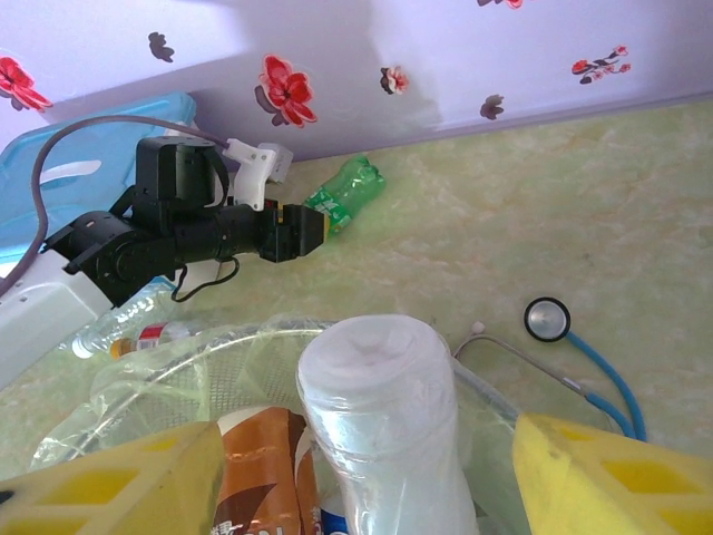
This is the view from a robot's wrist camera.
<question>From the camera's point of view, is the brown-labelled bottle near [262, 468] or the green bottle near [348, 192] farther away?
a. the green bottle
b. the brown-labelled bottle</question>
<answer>a. the green bottle</answer>
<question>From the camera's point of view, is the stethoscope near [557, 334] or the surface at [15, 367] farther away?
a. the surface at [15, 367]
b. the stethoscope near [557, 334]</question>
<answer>b. the stethoscope near [557, 334]</answer>
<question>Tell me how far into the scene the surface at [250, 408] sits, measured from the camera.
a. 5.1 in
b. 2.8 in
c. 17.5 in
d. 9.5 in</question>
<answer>d. 9.5 in</answer>
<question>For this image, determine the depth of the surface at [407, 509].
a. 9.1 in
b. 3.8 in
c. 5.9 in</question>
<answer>c. 5.9 in</answer>
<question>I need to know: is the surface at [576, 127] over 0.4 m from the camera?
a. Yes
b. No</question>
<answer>a. Yes</answer>
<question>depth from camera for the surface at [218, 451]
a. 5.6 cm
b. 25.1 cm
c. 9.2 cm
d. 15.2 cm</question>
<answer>c. 9.2 cm</answer>
